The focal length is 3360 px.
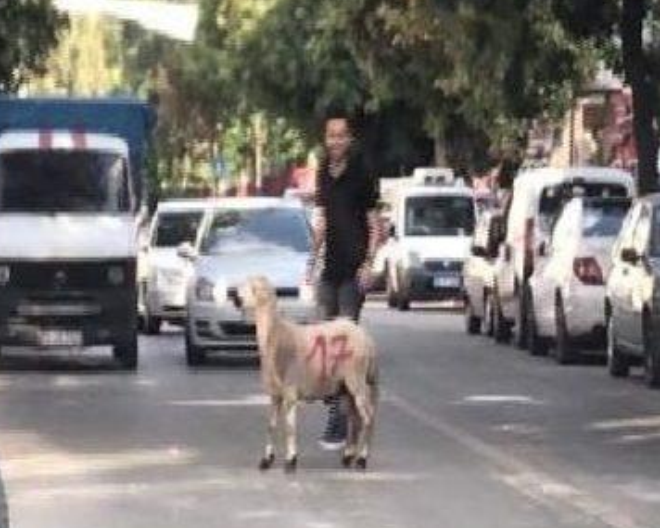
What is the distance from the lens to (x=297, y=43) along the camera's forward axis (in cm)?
6969

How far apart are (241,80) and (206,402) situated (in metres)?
46.7

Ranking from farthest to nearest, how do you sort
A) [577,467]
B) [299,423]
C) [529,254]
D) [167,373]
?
[529,254]
[167,373]
[299,423]
[577,467]

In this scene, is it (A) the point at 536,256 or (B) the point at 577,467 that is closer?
(B) the point at 577,467

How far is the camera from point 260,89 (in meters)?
71.5

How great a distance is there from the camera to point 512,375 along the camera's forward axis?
30.3m

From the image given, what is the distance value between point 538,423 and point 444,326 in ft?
69.3

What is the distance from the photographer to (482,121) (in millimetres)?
58651

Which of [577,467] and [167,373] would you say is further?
[167,373]

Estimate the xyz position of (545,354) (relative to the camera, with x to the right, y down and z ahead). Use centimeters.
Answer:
(225, 95, 3491)

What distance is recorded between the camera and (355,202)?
64.4 ft

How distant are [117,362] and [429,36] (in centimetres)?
2276

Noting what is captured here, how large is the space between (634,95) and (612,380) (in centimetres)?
1268

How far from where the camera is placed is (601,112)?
65619mm

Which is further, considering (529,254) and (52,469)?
(529,254)

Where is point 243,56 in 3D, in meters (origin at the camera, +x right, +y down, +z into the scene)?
(-1.83, -4.41, 71.53)

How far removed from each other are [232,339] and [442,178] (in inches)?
995

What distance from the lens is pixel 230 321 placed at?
3207 centimetres

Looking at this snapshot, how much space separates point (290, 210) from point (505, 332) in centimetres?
491

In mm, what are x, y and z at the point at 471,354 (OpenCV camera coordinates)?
(1479, 947, 34993)

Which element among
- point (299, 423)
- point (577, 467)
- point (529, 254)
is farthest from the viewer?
point (529, 254)

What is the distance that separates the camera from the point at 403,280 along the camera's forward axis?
52.2m

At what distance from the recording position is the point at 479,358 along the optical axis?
34023 mm
